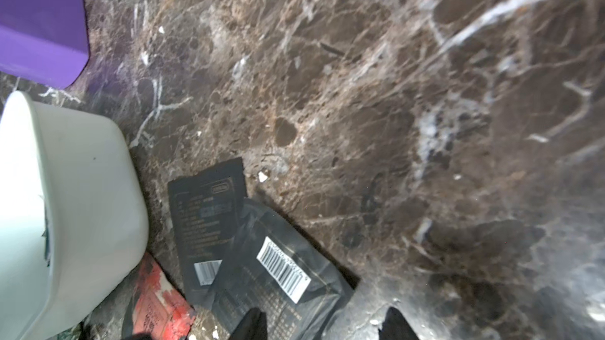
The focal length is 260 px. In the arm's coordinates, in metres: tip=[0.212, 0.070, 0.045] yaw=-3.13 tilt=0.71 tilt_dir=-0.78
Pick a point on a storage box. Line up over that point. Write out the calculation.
Storage box: pixel (86, 181)
Going straight down, the gripper lands at: (360, 280)
Error right in the image ≈ -0.195 m
Error up in the image ≈ 0.043 m
Image right, in the arm's axes = (cos(yaw), sin(yaw)) = (cos(-3.13), sin(-3.13)) = (-1.000, -0.012)
Image up, in the arm's axes = (-sin(yaw), cos(yaw)) = (0.012, -1.000)
Move = error right × image right + error up × image up = -0.195 × (-1.000, -0.012) + 0.043 × (0.012, -1.000) = (0.196, -0.041) m
Goal = tip + move = (0.212, 0.070) + (0.196, -0.041) = (0.408, 0.029) m
Length of the move = √(0.196² + (-0.041)²) = 0.200 m
Lined up to begin with (within 0.02 m)? 0.200 ≥ 0.02, so no
